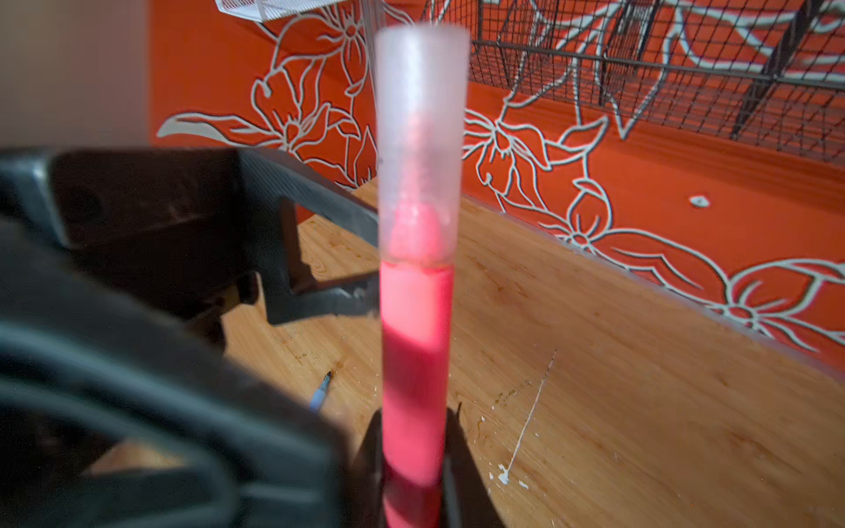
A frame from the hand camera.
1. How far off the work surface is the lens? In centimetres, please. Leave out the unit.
40
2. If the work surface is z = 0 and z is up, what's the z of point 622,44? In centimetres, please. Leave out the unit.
29
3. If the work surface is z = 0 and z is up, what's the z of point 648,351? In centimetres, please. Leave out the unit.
0
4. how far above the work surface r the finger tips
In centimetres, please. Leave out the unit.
30
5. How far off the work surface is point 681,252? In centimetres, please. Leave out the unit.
5
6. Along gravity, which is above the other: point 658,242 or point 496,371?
point 658,242
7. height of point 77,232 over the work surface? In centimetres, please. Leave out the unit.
36
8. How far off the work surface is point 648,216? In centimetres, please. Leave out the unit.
9
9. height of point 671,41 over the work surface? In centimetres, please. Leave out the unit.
30
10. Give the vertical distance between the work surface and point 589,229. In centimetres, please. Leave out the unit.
3
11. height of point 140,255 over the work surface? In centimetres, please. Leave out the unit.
35
